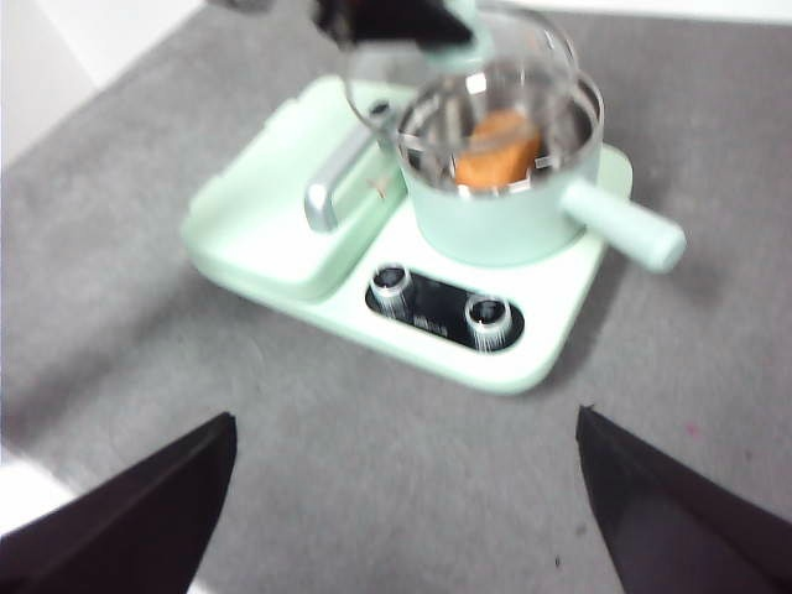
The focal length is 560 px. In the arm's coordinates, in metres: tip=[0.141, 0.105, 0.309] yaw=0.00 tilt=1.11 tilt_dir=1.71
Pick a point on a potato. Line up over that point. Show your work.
Potato: at (500, 152)
Going straight down, the gripper lands: below the picture
Gap right in the picture ≈ 0.033 m
Gap up in the picture ≈ 0.293 m
Picture right, in the arm's axes = (cos(yaw), sin(yaw)) = (cos(0.00), sin(0.00)) = (1.000, 0.000)
Picture up, in the arm's axes = (-sin(yaw), cos(yaw)) = (0.000, 1.000)
Move = gap right * picture right + gap up * picture up = 0.033 * (1.000, 0.000) + 0.293 * (0.000, 1.000) = (0.033, 0.293) m
New position = tip + move = (0.141, 0.105) + (0.033, 0.293) = (0.174, 0.398) m
Length of the move = sqrt(0.033^2 + 0.293^2) = 0.295 m
Lined up already (within 0.02 m)? 0.295 >= 0.02, so no
